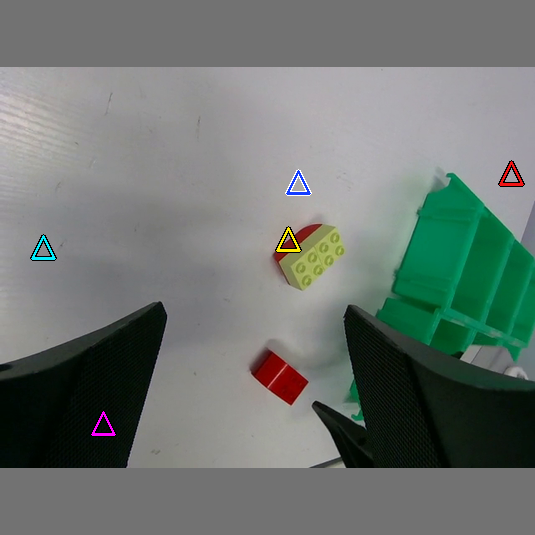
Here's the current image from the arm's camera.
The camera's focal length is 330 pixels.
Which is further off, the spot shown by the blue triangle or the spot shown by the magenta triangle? The spot shown by the blue triangle, I'd say.
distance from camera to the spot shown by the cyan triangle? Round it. 22 centimeters, roughly.
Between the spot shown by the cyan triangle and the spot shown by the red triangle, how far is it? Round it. That's roughly 70 centimeters.
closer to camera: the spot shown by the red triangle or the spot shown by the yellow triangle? It looks like the spot shown by the yellow triangle is nearer.
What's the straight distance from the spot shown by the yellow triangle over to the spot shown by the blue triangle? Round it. roughly 6 centimeters
